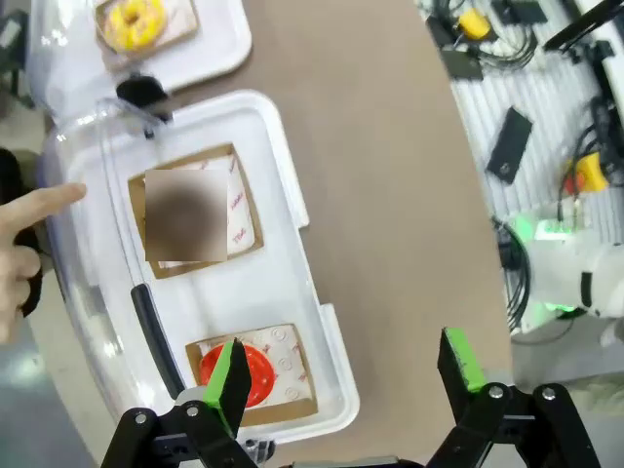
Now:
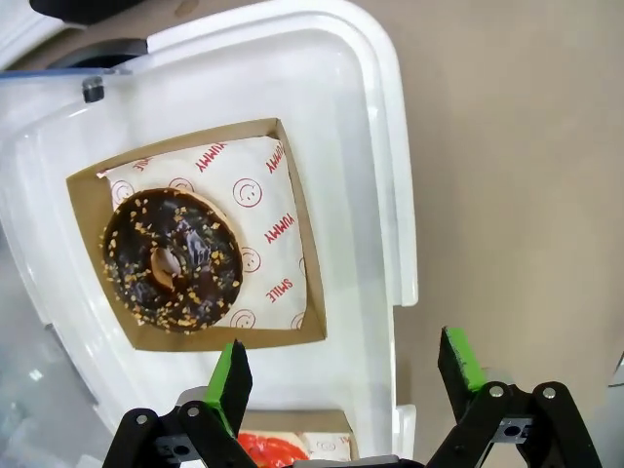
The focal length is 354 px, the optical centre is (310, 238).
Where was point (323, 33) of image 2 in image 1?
[247, 107]
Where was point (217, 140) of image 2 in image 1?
[204, 158]
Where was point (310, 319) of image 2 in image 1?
[256, 244]
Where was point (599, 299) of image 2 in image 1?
[445, 224]
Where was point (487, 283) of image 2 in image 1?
[355, 219]
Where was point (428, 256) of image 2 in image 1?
[315, 207]
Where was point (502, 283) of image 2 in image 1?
[364, 218]
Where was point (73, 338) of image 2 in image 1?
[107, 301]
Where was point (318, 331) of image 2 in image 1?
[259, 243]
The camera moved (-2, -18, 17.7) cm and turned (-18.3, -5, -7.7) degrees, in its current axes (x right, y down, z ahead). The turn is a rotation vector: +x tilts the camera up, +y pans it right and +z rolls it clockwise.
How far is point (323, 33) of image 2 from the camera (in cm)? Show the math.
Same point in image 1: (247, 107)
Lens distortion: too large to triangulate
Estimated depth ≈ 15.6 cm
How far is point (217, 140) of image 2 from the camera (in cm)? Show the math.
Same point in image 1: (204, 158)
Lens distortion: small
Without the rotation = (204, 158) rotated by (18.3, 5, 7.7) degrees = (246, 15)
Disparity in y = 15 − 140 = -125 px
Pixels from centre = 15 − 238 = -223 px
Depth = (focal length × move down − pixels from centre × move ahead) / disparity = (354 × (-18) − (-223) × 17.7) / (-125) = (-6372 − (-3947.1)) / (-125) = -2424.9 / (-125) = 19.4 cm
